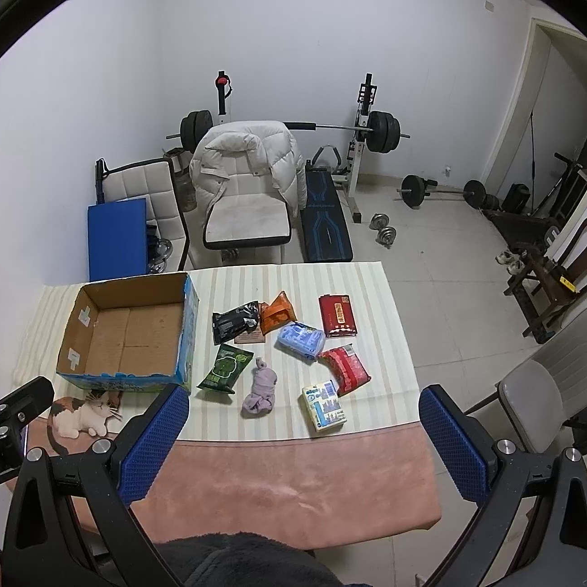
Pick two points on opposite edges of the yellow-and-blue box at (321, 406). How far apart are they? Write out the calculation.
True size ≈ 6.4 cm
Edge pixels: (307, 411), (339, 401)
Size in pixels = √((339 − 307)² + (411 − 401)²) = 34 px
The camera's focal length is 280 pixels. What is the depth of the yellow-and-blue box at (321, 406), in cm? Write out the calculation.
Depth = focal length × true size / size in pixels = 280 × 6.4 / 34 = 52.7 cm
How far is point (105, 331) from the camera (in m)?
0.601
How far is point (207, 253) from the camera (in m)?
1.662
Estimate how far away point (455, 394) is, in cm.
125.2
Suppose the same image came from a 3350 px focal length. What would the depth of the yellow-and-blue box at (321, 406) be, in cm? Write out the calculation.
Depth = focal length × true size / size in pixels = 3350 × 6.4 / 34 = 630.6 cm
